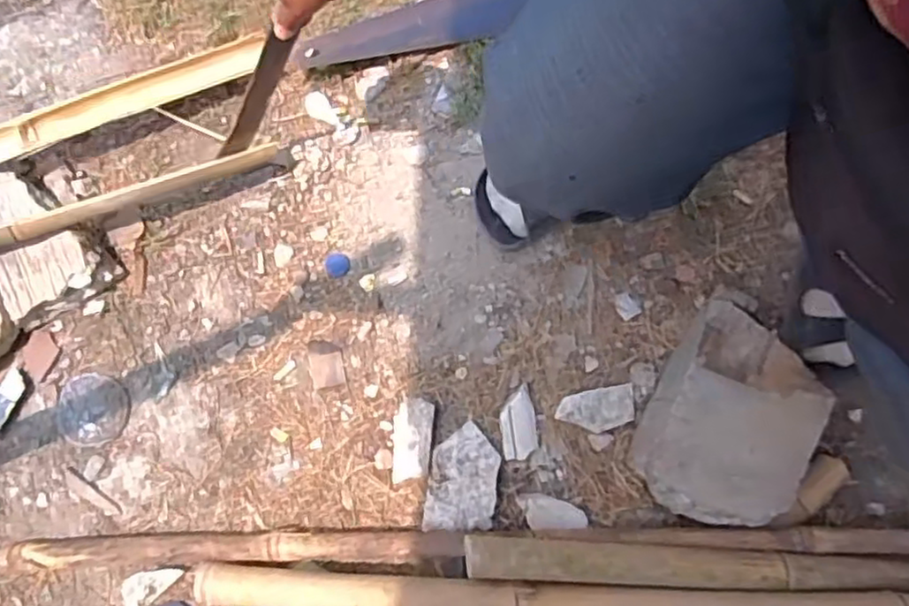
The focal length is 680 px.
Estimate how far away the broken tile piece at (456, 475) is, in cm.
82.2
